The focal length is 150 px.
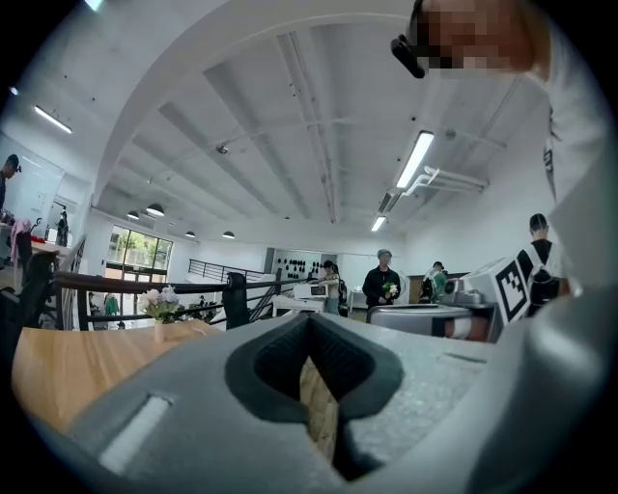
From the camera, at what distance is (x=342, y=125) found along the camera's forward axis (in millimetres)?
1961

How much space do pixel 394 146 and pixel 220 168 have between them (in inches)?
163.90

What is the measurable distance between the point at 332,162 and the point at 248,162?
220.9 centimetres

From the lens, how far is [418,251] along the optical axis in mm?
4430

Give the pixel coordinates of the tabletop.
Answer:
(69, 367)

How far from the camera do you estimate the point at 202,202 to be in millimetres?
5340

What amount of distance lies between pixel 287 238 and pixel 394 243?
4.610 m

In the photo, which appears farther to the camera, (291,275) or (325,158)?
(291,275)

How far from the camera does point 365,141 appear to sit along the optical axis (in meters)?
2.166

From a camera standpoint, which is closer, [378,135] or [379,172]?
[378,135]

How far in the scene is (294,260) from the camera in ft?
21.200

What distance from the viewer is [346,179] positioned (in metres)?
3.402

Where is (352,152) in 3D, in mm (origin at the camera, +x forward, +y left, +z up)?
(2507, -867, 1788)

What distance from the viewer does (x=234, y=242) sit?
263.44 inches

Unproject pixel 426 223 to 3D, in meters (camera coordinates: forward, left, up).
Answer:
(4.061, -3.920, 0.705)

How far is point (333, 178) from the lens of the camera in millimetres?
3201

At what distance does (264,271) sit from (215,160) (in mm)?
4601
